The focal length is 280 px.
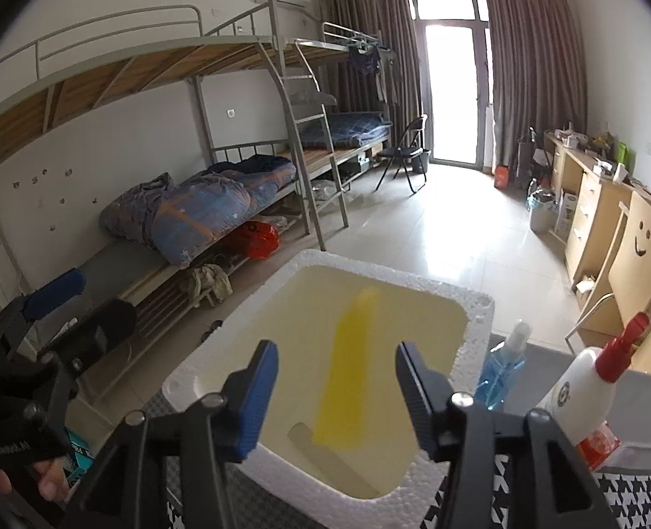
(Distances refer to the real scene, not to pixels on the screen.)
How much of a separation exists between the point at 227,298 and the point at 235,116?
1.84 m

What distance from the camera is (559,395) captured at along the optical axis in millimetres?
153

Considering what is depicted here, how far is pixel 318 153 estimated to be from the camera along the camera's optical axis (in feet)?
8.28

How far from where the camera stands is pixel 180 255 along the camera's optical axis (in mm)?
1107

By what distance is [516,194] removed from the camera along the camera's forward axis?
2421 mm

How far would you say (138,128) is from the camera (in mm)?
1601

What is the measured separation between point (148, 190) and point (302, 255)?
6.353 feet

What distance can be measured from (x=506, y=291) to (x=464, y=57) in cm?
289.7

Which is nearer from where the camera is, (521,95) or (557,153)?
(557,153)

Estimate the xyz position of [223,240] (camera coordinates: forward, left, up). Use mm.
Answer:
(1811, 696, 169)

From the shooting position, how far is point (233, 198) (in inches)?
50.09

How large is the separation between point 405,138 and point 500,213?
1291mm

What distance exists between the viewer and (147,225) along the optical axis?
1338 mm

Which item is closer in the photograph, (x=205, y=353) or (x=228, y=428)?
(x=228, y=428)

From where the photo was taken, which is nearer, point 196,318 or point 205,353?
point 205,353

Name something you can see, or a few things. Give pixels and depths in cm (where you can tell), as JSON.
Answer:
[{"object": "white foam box", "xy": [468, 343], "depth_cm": 14.7}, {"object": "flat yellow strip", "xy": [347, 375]}]

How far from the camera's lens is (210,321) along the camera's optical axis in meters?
1.46

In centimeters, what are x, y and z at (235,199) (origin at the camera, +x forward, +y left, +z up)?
(127.9, 43.8, 31.5)
